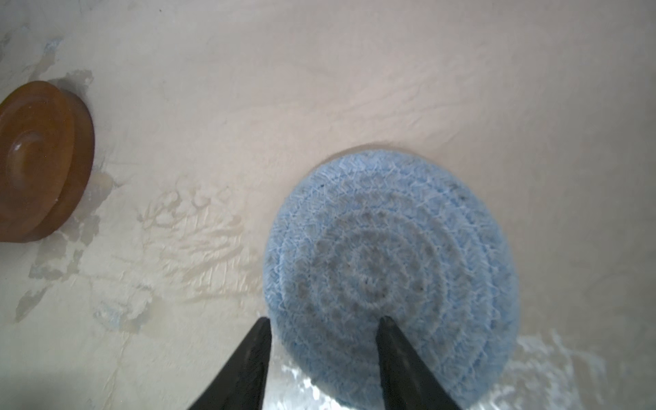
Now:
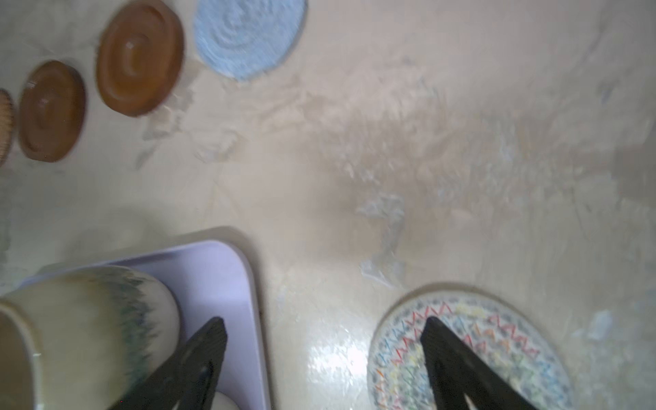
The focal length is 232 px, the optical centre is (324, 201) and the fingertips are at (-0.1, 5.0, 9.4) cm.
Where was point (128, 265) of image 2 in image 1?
out of view
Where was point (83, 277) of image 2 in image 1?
out of view
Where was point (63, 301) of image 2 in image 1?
out of view
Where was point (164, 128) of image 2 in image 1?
[58, 265]
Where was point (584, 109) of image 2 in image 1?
out of view
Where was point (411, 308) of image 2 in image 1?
out of view
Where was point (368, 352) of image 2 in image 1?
out of view
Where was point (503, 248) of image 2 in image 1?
out of view
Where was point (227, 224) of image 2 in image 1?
out of view
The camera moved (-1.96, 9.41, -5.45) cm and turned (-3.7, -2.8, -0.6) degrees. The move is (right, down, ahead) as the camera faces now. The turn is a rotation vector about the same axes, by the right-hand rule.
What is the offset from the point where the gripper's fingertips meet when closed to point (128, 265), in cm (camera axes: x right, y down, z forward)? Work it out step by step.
Same point in image 1: out of view, so can't triangulate
Depth by eye ≈ 21.7 cm
Right of the camera ≈ -18.3 cm
Down from the camera ≈ 5.7 cm
From the fingertips = (right, down, depth) − fingertips = (-18.3, 5.7, 21.7) − (-0.1, 5.0, 9.4) = (-18.2, 0.7, 12.3) cm
Is that point where the fingertips would close? no
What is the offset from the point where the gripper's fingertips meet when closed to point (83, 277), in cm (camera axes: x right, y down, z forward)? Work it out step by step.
Same point in image 1: out of view, so can't triangulate
Depth by eye ≈ 15.0 cm
Right of the camera ≈ -15.7 cm
Down from the camera ≈ 4.6 cm
From the fingertips = (right, down, depth) − fingertips = (-15.7, 4.6, 15.0) − (-0.1, 5.0, 9.4) = (-15.6, -0.4, 5.6) cm
Is that point where the fingertips would close? no
